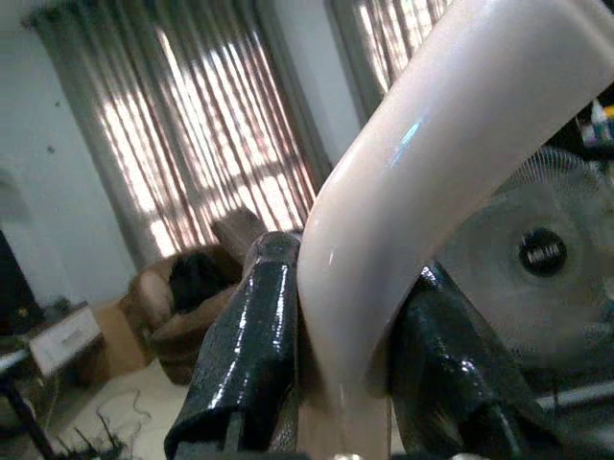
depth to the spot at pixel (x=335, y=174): 74 mm
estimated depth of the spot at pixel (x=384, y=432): 77 mm
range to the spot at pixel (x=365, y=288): 63 mm
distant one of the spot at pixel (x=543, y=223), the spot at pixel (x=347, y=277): The spot at pixel (x=543, y=223)
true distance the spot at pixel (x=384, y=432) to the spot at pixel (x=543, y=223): 802 mm
